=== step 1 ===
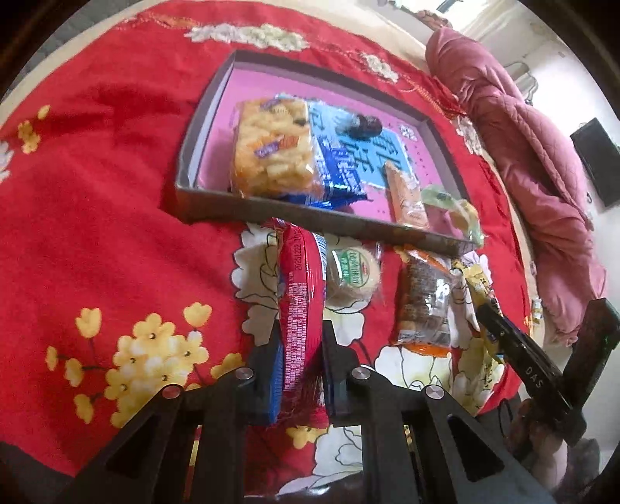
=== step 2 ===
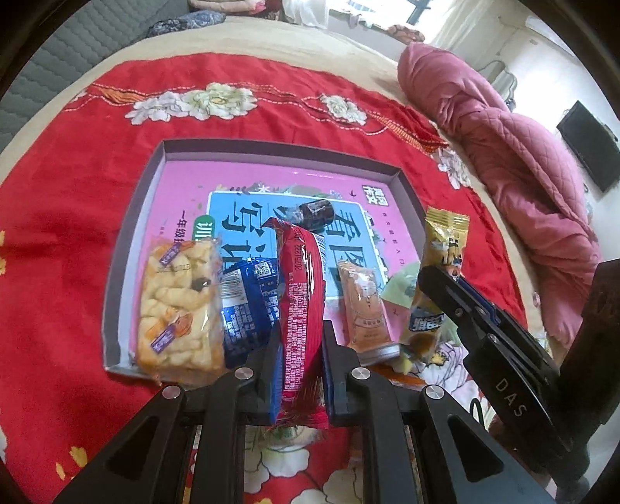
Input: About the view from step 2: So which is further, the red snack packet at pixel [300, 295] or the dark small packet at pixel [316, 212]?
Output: the dark small packet
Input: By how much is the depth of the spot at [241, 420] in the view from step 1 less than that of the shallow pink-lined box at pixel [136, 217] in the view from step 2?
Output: 0.103 metres
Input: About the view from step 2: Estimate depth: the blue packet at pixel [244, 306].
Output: about 0.153 metres
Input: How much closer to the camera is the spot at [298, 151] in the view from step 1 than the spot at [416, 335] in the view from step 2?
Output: 0.026 metres
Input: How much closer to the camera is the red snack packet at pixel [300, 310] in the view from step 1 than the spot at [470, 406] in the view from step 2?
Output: 0.075 metres
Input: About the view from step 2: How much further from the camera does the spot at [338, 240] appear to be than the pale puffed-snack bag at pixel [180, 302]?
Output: about 0.117 metres
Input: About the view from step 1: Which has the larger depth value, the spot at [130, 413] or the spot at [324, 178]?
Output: the spot at [324, 178]
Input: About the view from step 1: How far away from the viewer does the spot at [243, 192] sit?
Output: about 0.125 metres
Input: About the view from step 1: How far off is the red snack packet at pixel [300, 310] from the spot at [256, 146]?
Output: about 0.090 metres
